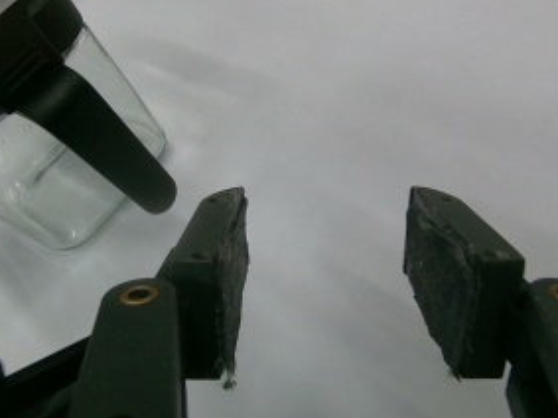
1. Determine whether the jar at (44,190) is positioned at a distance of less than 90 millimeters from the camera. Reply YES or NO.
NO
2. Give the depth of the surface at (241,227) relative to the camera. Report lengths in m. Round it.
0.10 meters
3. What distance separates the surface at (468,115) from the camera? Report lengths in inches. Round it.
7 inches
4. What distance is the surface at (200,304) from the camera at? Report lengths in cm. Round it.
7 centimeters
